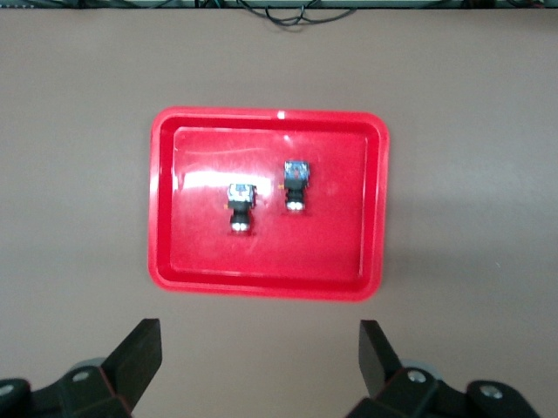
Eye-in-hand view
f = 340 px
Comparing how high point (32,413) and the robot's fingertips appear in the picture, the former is lower.
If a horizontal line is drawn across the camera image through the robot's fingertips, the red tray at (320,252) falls above it.
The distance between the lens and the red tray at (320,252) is 0.50 m.
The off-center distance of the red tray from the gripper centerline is 0.07 m to the right.
